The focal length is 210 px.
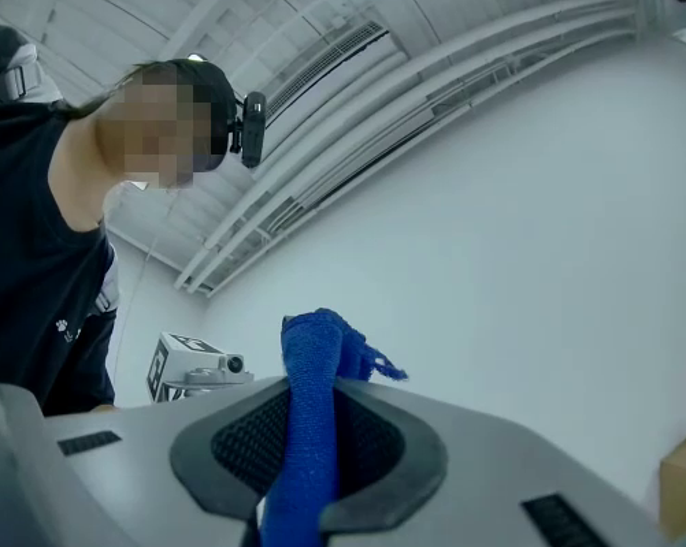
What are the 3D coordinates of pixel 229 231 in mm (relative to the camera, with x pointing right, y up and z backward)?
(-1142, 432, -1878)

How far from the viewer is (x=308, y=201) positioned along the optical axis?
1.675 m

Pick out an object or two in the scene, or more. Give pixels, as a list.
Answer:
- blue cloth [310, 399]

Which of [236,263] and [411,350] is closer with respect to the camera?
[411,350]

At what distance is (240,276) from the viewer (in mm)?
2098

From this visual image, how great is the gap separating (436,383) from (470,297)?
0.336 metres

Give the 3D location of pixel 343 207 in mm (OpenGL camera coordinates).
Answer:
(5, 503, -1527)

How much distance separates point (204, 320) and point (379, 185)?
8.131ft

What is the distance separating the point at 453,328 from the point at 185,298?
2.828 m

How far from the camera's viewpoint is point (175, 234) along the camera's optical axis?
194.3 cm

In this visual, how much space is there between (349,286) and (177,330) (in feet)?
7.245

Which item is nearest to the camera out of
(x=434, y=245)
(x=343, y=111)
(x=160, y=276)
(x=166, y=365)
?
(x=166, y=365)

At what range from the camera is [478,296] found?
704 mm

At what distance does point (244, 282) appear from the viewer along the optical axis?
1960 millimetres

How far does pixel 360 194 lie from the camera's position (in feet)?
4.812

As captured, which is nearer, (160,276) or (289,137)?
(289,137)

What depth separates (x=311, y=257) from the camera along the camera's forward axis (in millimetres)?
1457

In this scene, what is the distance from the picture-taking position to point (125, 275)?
5.280ft
